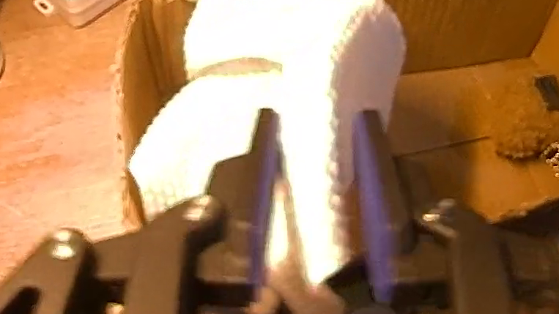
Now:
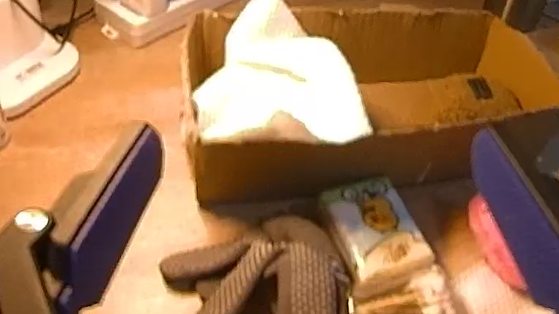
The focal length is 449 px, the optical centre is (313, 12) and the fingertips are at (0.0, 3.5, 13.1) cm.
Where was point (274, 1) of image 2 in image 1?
out of view
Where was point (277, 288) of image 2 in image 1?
out of view
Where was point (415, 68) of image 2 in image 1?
[458, 53]
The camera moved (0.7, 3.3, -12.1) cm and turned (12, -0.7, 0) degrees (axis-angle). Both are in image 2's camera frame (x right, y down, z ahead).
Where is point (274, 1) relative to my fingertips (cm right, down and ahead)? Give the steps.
Same point in image 1: out of view, so can't triangulate
Depth by eye ≈ 31.6 cm
Right of the camera = (x − centre x) × depth ÷ focal length = (274 − 313) × 31.6 ÷ 449 = -2.7 cm
Down from the camera = (y − centre y) × depth ÷ focal length = (1 − 12) × 31.6 ÷ 449 = -0.8 cm
From the fingertips = (right, down, depth) − fingertips = (-2.7, -0.8, 31.6) − (0.0, 3.5, 13.1) = (-2.7, -4.3, 18.5) cm
Is that point where the fingertips would close? no
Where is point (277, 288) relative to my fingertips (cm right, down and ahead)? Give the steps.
Same point in image 1: out of view, so can't triangulate
Depth by eye ≈ 18.8 cm
Right of the camera ≈ -1.8 cm
Down from the camera ≈ 13.5 cm
From the fingertips = (right, down, depth) − fingertips = (-1.8, 13.5, 18.8) − (0.0, 3.5, 13.1) = (-1.8, 10.0, 5.7) cm
Is that point where the fingertips would close? no
